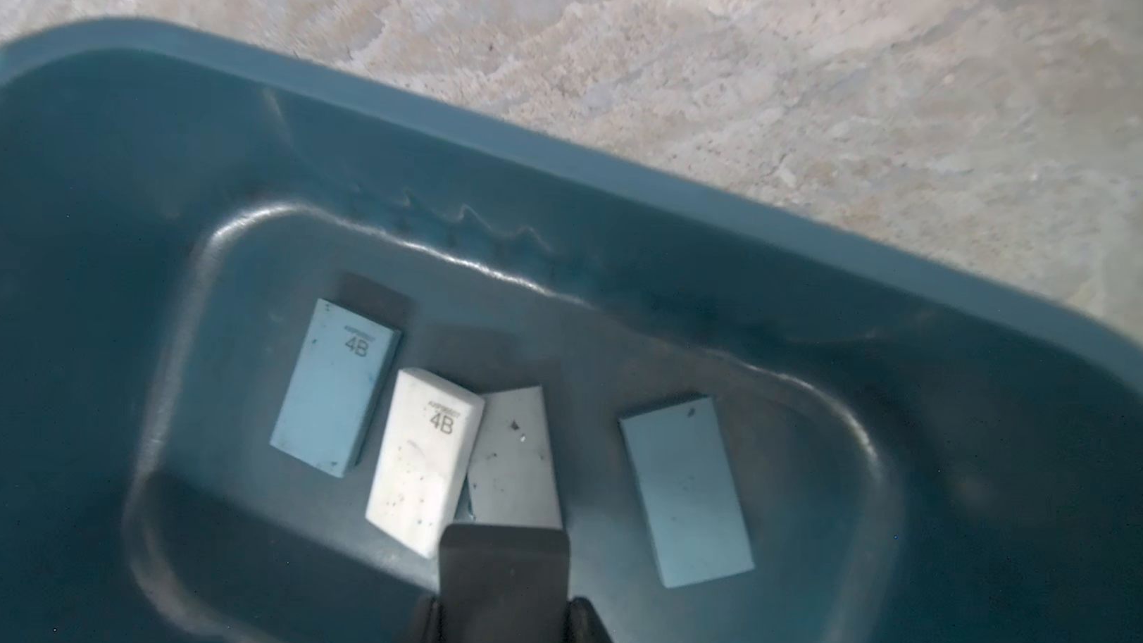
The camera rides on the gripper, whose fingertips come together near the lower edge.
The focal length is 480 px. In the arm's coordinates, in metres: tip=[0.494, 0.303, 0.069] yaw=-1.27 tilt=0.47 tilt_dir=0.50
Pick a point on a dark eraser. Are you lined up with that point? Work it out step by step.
Dark eraser: pixel (503, 561)
Where the gripper would land: (511, 624)
Error right in the image ~ -0.001 m
Error up in the image ~ 0.015 m
Image right, in the arm's axes = (cos(yaw), sin(yaw)) = (cos(-1.27), sin(-1.27)) = (0.296, -0.955)
Image up, in the arm's axes = (-sin(yaw), cos(yaw)) = (0.955, 0.296)
Move = error right * image right + error up * image up = -0.001 * (0.296, -0.955) + 0.015 * (0.955, 0.296) = (0.014, 0.005) m
Goal = tip + move = (0.494, 0.303) + (0.014, 0.005) = (0.508, 0.308) m
Length of the move = sqrt(0.014**2 + 0.005**2) = 0.015 m
Lined up (within 0.02 m)? 0.015 < 0.02, so yes
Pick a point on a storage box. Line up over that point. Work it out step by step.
Storage box: pixel (45, 260)
Where the gripper would land: (511, 624)
Error right in the image ~ -0.113 m
Error up in the image ~ 0.072 m
Image right, in the arm's axes = (cos(yaw), sin(yaw)) = (cos(-1.27), sin(-1.27)) = (0.296, -0.955)
Image up, in the arm's axes = (-sin(yaw), cos(yaw)) = (0.955, 0.296)
Move = error right * image right + error up * image up = -0.113 * (0.296, -0.955) + 0.072 * (0.955, 0.296) = (0.035, 0.129) m
Goal = tip + move = (0.494, 0.303) + (0.035, 0.129) = (0.529, 0.432) m
Length of the move = sqrt(0.035**2 + 0.129**2) = 0.134 m
Lined up before the move (within 0.02 m)? 0.134 >= 0.02, so no
